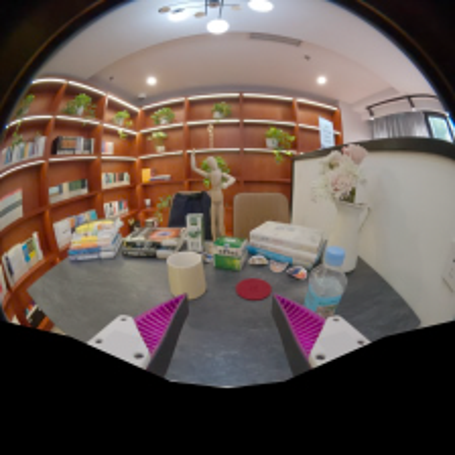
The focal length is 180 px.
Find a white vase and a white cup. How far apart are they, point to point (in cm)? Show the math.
White vase: pixel (350, 220), depth ≈ 40.8 cm
White cup: pixel (185, 269), depth ≈ 35.5 cm
Offset across the image ≈ 44.0 cm
Depth offset = 40.8 − 35.5 = 5.3 cm
Distance = √(offset across the image² + depth offset²) = √(44.0² + 5.3²) = 44.3 cm
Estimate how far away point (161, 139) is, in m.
2.294
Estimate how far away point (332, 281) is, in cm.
21.3
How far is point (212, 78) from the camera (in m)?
1.752
